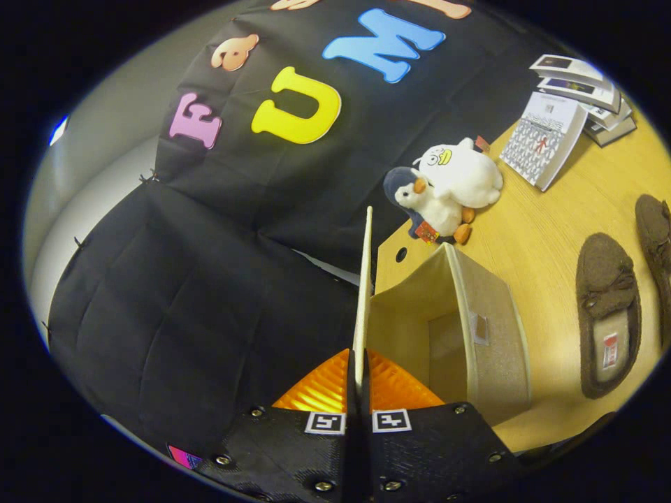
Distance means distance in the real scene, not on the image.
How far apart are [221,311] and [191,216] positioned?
0.543 metres

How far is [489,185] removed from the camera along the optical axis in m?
0.392

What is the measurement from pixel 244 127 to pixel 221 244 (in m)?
0.580

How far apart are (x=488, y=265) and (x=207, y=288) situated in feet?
3.050

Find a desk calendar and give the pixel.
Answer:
(543, 140)

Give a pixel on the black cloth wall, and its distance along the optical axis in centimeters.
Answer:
[217, 280], 84.6 centimeters

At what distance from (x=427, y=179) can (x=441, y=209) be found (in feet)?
0.273

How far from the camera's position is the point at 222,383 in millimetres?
614

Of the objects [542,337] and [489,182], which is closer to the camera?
[542,337]

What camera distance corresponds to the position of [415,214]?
492mm

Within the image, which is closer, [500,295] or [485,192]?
[500,295]

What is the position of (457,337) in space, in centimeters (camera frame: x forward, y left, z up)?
(34.6, -21.9, -18.0)

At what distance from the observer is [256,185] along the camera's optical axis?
91.8cm

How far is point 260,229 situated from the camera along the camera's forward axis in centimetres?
107.6

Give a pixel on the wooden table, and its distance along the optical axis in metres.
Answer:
[539,237], 0.277 metres

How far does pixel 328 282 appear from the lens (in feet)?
3.547

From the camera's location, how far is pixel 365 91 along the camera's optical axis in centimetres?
57.0

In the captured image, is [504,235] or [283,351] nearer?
[504,235]

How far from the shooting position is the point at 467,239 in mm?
467

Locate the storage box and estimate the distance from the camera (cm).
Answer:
[497,336], 18.6 cm

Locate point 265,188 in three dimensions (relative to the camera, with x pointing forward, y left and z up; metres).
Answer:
(0.920, 0.301, 0.310)
